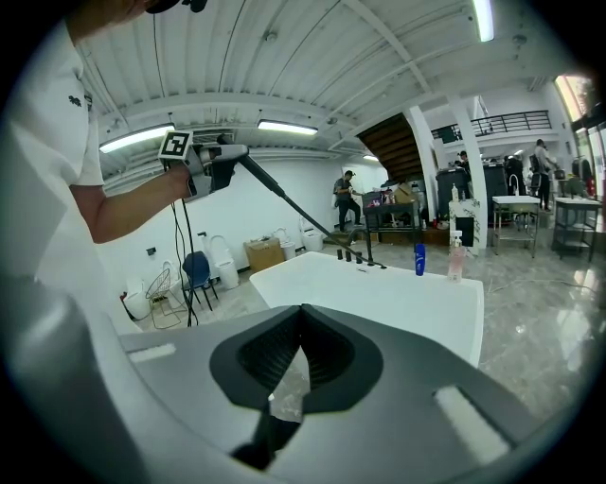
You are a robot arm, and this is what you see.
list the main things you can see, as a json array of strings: ["gripper", "white bathtub", "black faucet", "blue bottle", "pink pump bottle", "blue chair", "cardboard box", "toilets", "tables", "people", "ceiling lights", "black railing"]
is the spot at pixel x=322, y=147 closer than 30 feet to the camera
True or false? True.
Any idea how far the tub near x=379, y=295 is from the spot at pixel x=375, y=161, in feet? Tell me briefly. Roughly 22.6 feet.
Along the camera's optical axis, how much farther is the spot at pixel x=429, y=164 than the tub near x=379, y=295, in feet? Tell me briefly. Around 4.1 feet deeper.
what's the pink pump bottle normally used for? it's normally used for dispensing a liquid like soap or lotion.
What's the range from the camera to the spot at pixel x=272, y=122, in feet? Tell me briefly. The depth is 6.2 feet.
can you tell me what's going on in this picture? it's a fisheye view from a gripper in a bright, white-walled workshop-like room, with someone in a white shirt nearby, a white bathtub in front and a few people working in the background.
